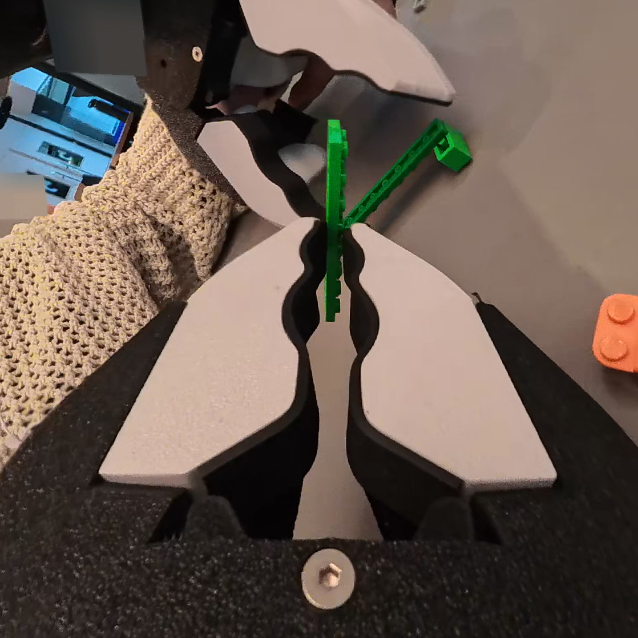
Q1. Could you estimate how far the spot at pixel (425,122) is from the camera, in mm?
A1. 191

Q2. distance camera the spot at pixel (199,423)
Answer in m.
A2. 0.073

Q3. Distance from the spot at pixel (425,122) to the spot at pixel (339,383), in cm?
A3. 11.9

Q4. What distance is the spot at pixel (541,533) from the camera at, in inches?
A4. 2.4

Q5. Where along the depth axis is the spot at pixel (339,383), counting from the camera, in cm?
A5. 19.7

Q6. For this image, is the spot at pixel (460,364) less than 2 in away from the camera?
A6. Nope.

